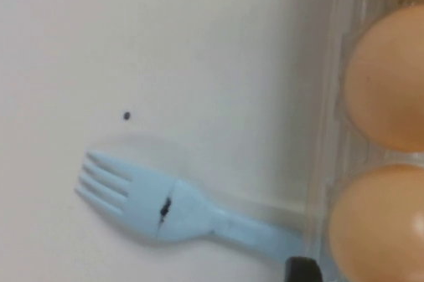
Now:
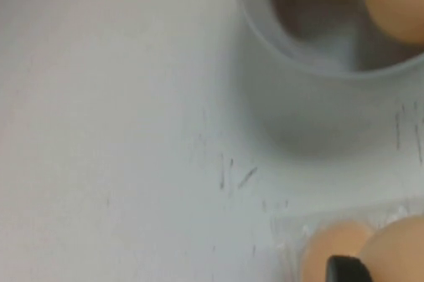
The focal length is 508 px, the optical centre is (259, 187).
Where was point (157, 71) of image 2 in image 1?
out of view
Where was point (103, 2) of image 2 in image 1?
out of view
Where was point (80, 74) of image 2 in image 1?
out of view
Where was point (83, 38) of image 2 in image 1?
out of view
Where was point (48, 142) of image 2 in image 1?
out of view
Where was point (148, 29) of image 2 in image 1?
out of view
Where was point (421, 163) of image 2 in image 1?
out of view
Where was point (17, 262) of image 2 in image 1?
out of view
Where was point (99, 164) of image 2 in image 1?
out of view
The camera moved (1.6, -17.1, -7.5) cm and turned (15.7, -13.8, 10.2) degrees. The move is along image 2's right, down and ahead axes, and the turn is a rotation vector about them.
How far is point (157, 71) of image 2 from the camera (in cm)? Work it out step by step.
In image 1: out of view, so can't triangulate
Estimated depth ≈ 32.4 cm
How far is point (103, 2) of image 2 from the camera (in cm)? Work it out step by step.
In image 1: out of view, so can't triangulate
Estimated depth ≈ 34.1 cm
